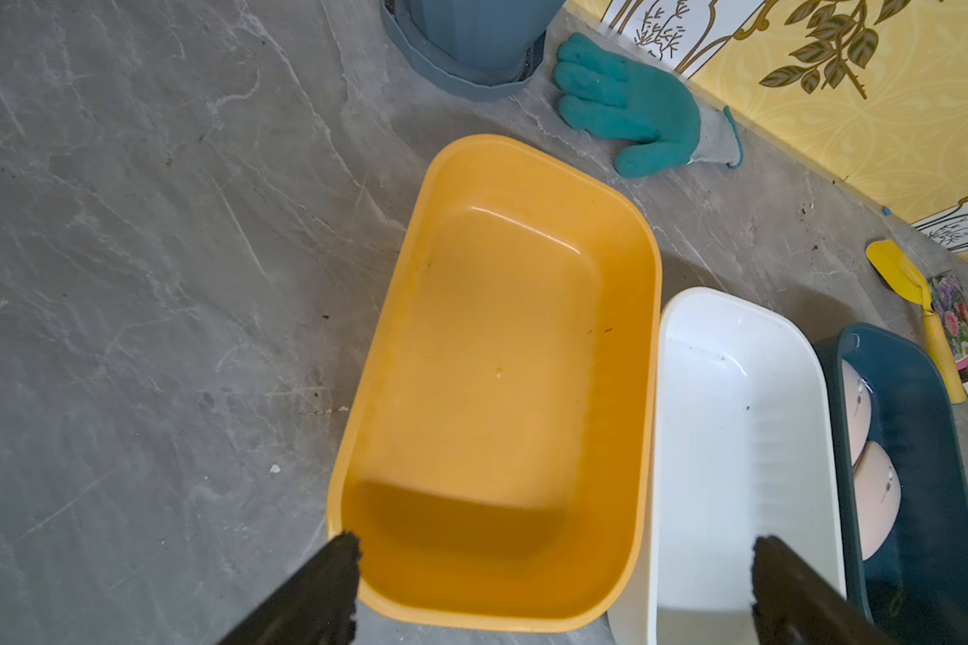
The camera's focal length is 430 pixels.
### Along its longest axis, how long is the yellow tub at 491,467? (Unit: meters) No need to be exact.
0.25

